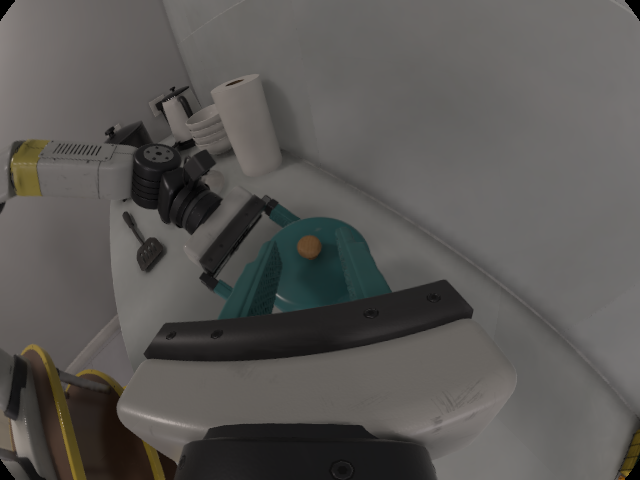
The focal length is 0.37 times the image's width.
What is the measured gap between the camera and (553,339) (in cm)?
22.0

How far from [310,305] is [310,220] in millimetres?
93

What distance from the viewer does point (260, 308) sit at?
0.112 metres

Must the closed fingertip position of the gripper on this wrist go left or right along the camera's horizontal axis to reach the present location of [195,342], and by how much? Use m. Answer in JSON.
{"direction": "left", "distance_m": 0.032}

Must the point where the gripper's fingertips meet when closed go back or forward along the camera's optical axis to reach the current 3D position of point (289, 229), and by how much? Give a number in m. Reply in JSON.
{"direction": "forward", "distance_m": 0.054}

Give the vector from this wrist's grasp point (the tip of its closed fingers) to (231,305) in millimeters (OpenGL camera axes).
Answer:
(-32, -25, 83)

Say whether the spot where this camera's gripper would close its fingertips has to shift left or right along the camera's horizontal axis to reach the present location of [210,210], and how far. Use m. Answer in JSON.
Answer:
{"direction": "left", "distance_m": 0.121}

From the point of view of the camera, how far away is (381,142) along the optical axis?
33.8 centimetres

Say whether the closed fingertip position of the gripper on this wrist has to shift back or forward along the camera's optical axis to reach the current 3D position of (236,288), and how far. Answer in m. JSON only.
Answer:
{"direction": "back", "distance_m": 0.068}

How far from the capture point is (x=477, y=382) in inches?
1.37

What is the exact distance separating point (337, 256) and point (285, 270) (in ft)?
0.160

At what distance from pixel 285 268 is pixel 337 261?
47mm

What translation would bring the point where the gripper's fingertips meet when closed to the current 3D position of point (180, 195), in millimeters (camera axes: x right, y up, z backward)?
(-158, 60, -57)

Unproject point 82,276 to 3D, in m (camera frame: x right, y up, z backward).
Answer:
(-1.399, -0.215, -0.854)

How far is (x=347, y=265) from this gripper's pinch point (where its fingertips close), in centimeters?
6.9

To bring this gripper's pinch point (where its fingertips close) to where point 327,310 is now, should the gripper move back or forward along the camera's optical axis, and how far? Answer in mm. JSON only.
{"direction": "back", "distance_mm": 113}

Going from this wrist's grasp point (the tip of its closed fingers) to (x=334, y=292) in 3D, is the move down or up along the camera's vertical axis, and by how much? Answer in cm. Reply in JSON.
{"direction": "down", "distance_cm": 3.7}

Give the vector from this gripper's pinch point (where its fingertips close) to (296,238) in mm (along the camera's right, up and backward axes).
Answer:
(-14, 8, -43)

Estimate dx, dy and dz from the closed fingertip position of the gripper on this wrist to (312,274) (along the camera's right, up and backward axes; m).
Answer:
(0.003, -0.024, -0.016)

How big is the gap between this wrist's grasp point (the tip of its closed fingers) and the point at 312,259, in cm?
2.7
